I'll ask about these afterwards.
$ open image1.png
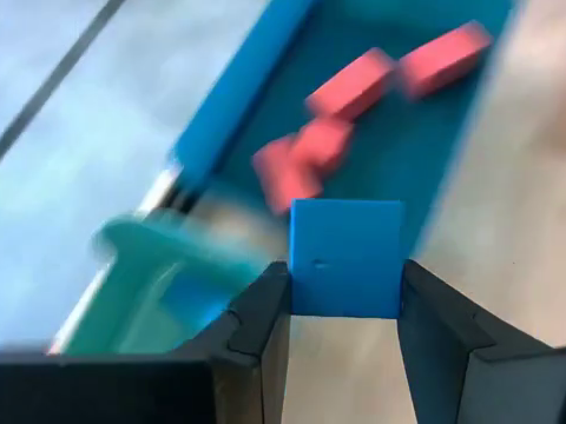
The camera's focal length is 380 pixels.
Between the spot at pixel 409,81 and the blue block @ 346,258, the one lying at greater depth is the spot at pixel 409,81.
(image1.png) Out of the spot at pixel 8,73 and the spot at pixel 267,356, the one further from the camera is the spot at pixel 8,73.
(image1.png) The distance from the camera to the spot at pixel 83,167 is 1424 millimetres.
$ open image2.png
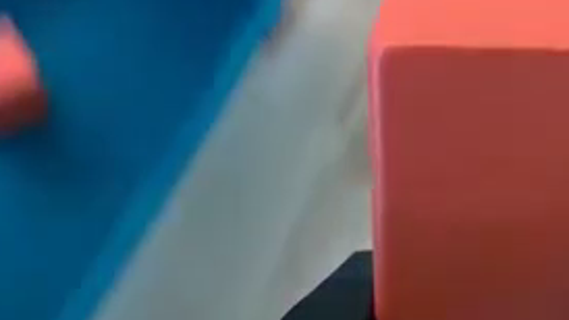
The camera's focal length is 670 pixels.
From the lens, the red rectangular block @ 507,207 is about 74 millimetres away.
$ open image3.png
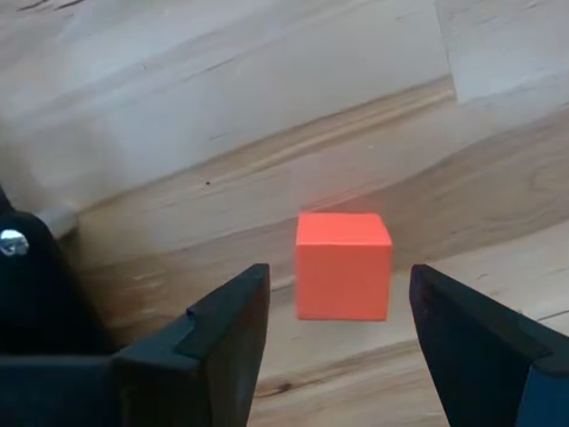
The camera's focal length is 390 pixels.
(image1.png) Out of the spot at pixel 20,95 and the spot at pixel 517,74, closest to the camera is the spot at pixel 517,74.
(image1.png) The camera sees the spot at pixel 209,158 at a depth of 326 millimetres.
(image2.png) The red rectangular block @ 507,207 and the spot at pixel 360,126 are 276 millimetres apart.
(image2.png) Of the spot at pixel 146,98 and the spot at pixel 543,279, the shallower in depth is the spot at pixel 543,279.
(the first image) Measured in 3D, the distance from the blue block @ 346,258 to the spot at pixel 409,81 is 273 millimetres.
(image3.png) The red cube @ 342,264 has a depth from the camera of 117 millimetres.
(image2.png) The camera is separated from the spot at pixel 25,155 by 315 millimetres.
